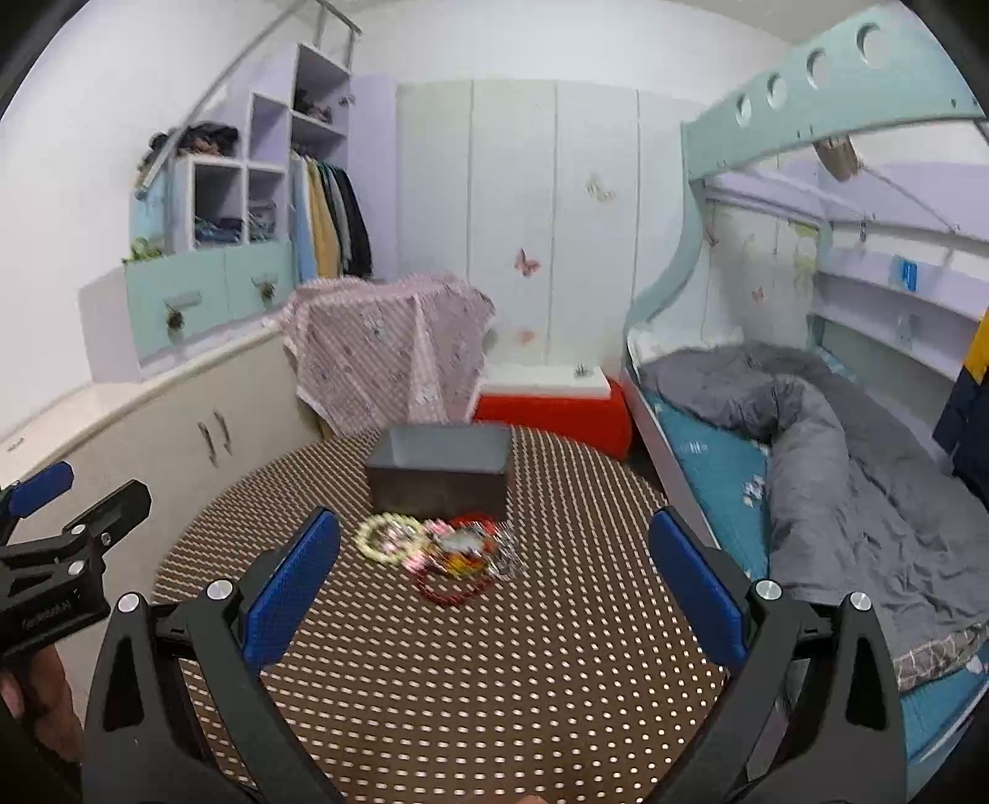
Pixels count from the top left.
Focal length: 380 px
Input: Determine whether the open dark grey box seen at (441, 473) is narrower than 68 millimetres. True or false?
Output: False
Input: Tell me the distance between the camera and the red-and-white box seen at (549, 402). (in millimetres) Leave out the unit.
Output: 1573
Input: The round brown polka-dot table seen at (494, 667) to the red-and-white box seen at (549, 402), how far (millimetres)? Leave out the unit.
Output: 1381
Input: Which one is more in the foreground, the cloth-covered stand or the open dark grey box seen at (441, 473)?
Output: open dark grey box
